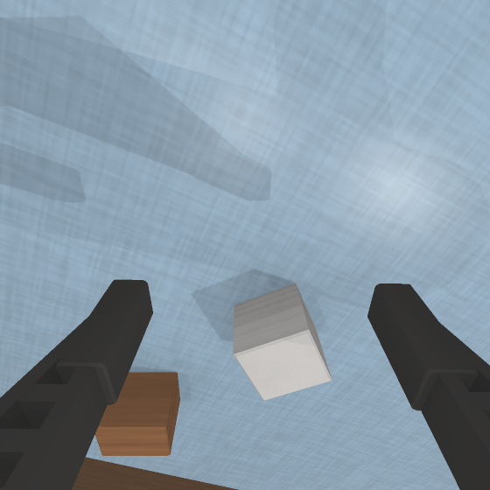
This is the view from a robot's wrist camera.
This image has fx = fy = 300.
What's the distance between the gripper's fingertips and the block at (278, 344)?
4.6 centimetres
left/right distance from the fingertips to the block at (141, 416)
Left by 5.8 centimetres
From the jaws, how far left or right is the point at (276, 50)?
Right by 0.5 centimetres
